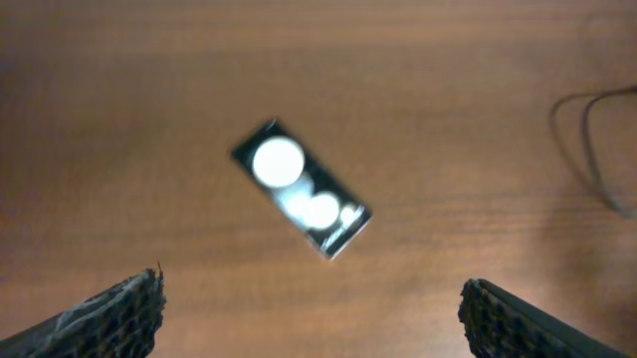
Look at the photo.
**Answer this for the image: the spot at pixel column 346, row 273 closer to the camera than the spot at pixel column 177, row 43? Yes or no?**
yes

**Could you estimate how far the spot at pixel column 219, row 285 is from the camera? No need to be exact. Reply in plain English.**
The spot at pixel column 219, row 285 lies at roughly 329mm from the camera.

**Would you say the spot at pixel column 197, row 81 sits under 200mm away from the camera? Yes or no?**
no

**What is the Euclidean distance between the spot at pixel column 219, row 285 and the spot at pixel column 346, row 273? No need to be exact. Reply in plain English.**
The vector from the spot at pixel column 219, row 285 to the spot at pixel column 346, row 273 has a length of 132mm.

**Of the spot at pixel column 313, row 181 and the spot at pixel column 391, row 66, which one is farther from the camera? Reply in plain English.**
Between the spot at pixel column 391, row 66 and the spot at pixel column 313, row 181, the one lying at greater depth is the spot at pixel column 391, row 66.

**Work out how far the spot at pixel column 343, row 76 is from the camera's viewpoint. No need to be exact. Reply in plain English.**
The depth of the spot at pixel column 343, row 76 is 424mm.

